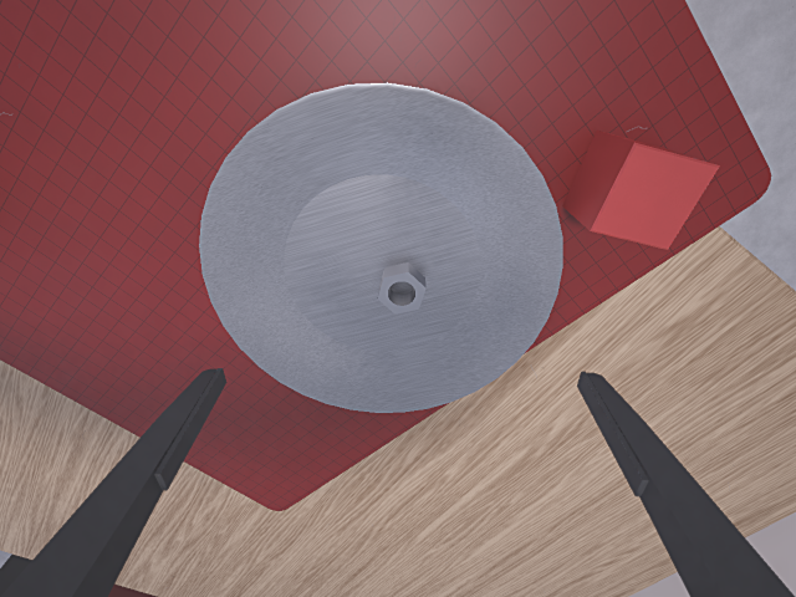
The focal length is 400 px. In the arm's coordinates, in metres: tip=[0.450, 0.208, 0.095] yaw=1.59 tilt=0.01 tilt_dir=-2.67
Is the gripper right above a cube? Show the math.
Cube: at (636, 189)
Spot straight below the gripper: (404, 200)
Error right in the picture ~ 0.130 m
Error up in the picture ~ 0.020 m
Picture right, in the arm's axes = (cos(yaw), sin(yaw)) = (cos(1.59), sin(1.59)) = (-0.019, 1.000)
Picture up, in the arm's axes = (-sin(yaw), cos(yaw)) = (-1.000, -0.019)
Move = error right * picture right + error up * picture up = 0.130 * (-0.019, 1.000) + 0.020 * (-1.000, -0.019) = (-0.022, 0.130) m
Goal = tip + move = (0.450, 0.208) + (-0.022, 0.130) = (0.428, 0.338) m
Distance to move = sqrt((-0.022)**2 + 0.130**2) = 0.132 m
Lined up (within 0.02 m)? 0.132 >= 0.02, so no
